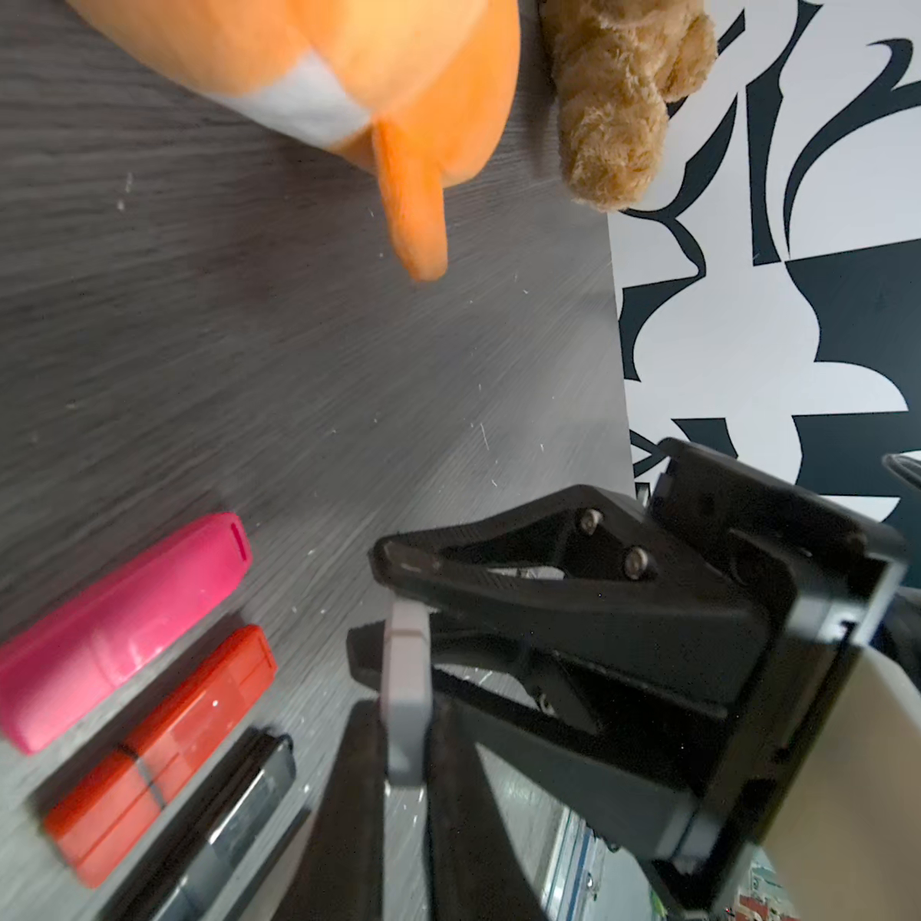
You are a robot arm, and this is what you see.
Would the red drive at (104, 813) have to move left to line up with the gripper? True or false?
false
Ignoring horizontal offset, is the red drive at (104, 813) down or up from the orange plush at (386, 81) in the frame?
down
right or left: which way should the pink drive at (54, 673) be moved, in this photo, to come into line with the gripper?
right
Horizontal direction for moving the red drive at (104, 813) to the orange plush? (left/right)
right
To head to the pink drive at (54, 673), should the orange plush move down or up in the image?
down
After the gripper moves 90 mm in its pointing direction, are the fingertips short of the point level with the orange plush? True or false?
false
